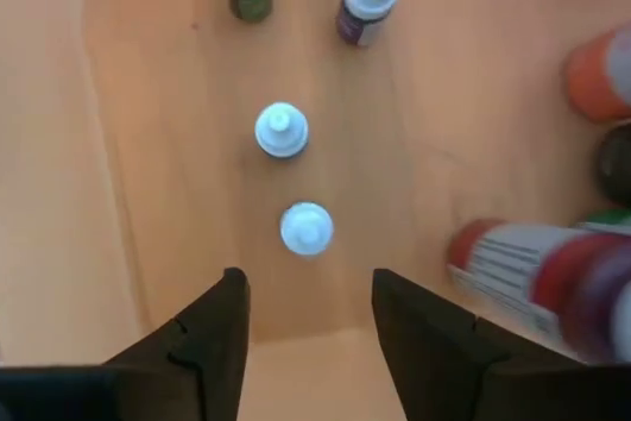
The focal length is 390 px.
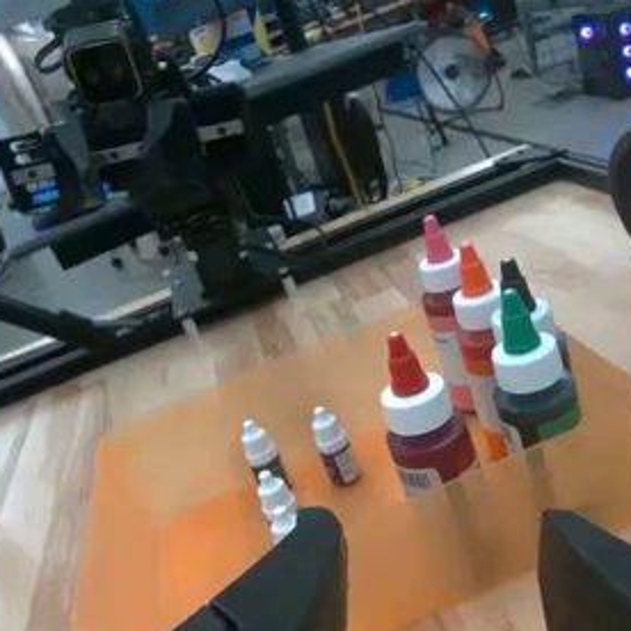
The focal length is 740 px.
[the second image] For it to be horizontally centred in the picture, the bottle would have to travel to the left.
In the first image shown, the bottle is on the right.
